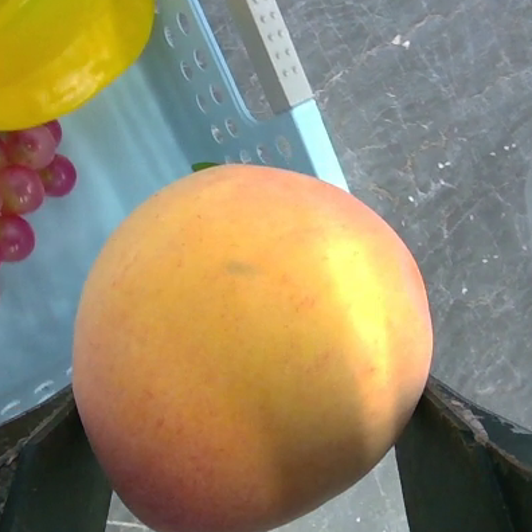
Query: Quick check: width of the yellow fruit seen at (x=254, y=329) in centimetres?
Result: approx. 7.1 cm
Query: The yellow fruit seen at (x=254, y=329) — depth in centimetres?
Result: approx. 8.9 cm
